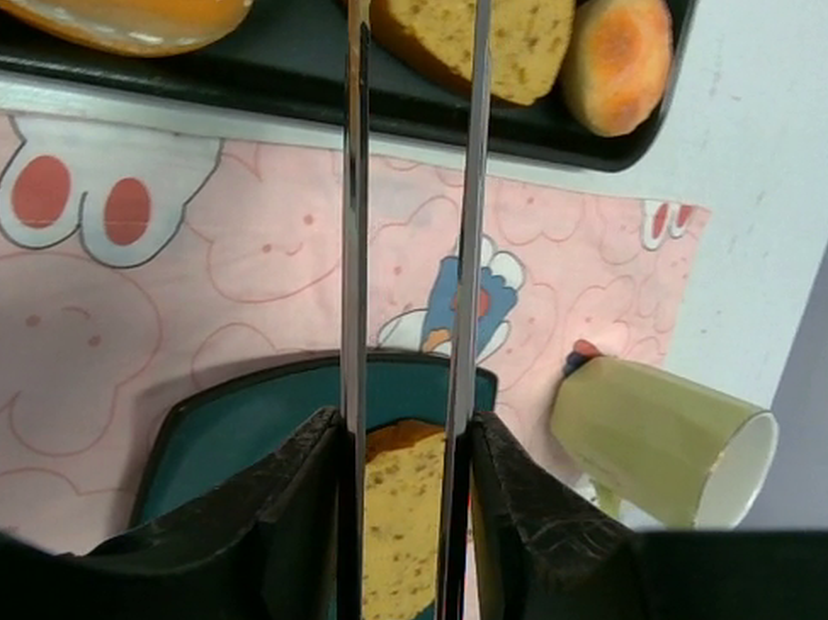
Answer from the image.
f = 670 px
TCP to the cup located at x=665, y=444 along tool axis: 10.2 cm
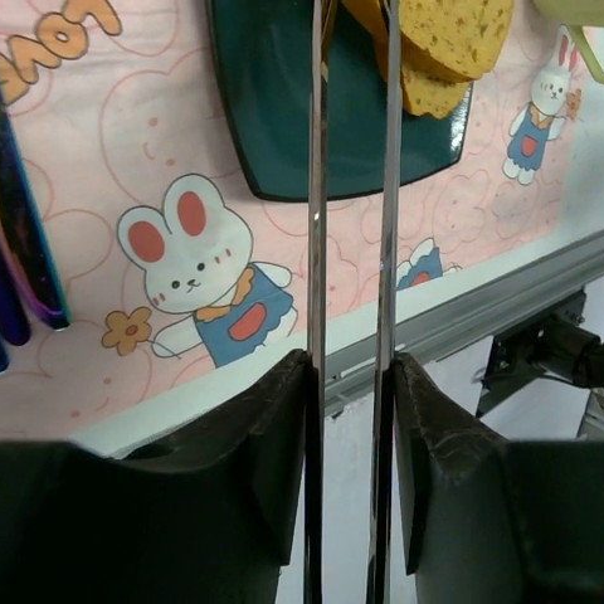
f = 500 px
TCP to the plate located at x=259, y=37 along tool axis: 15.6 cm
